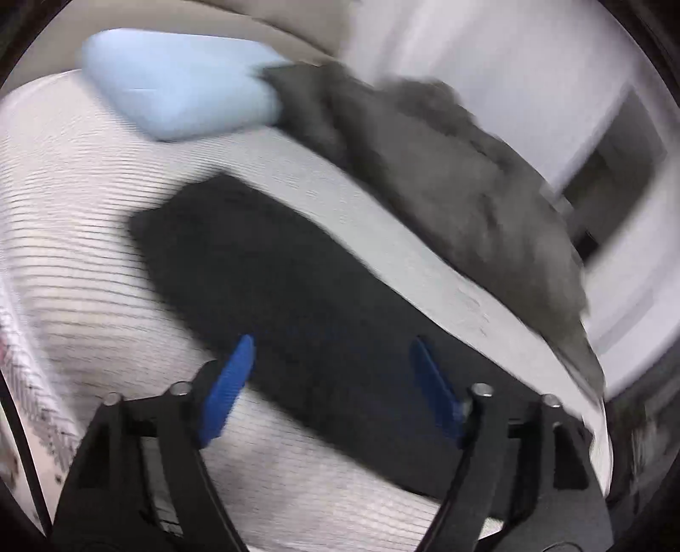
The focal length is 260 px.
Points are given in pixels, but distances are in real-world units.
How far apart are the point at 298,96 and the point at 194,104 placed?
0.267 meters

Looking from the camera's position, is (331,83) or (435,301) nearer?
(435,301)

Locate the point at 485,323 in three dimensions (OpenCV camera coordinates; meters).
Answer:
(0.313, 0.109, 0.464)

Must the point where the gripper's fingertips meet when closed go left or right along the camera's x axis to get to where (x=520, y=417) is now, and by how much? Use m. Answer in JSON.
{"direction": "right", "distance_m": 0.059}

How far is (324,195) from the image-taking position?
0.462m

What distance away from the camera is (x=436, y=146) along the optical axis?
547 mm

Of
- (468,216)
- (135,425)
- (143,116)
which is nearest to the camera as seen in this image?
(135,425)

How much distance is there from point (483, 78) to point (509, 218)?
137.1 centimetres

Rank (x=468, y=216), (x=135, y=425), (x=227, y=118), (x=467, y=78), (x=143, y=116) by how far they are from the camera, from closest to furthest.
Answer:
(x=135, y=425)
(x=143, y=116)
(x=227, y=118)
(x=468, y=216)
(x=467, y=78)

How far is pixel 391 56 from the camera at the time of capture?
4.041 feet

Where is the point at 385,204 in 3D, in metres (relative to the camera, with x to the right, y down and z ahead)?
(0.114, -0.149, 0.563)

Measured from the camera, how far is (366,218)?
484mm

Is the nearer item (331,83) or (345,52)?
(331,83)

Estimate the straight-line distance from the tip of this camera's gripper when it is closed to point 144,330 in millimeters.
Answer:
138

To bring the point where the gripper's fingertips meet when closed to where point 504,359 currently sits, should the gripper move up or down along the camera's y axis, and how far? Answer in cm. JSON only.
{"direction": "down", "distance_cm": 14.2}

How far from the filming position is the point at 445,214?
0.526 m

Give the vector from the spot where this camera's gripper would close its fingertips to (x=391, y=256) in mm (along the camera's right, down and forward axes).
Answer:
(98, -59, 308)

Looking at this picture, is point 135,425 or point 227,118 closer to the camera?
point 135,425

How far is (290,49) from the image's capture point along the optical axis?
2.996ft

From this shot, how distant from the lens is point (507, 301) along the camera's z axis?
54.9 centimetres

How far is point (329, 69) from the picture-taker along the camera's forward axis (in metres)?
0.536

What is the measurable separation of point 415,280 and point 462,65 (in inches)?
64.67

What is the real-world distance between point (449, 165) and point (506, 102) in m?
1.320

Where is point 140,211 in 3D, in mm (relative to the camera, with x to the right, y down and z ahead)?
(-197, -60, 206)

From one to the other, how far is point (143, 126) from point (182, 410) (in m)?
0.420

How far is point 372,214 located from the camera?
51.0 cm

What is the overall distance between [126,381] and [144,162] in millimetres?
273
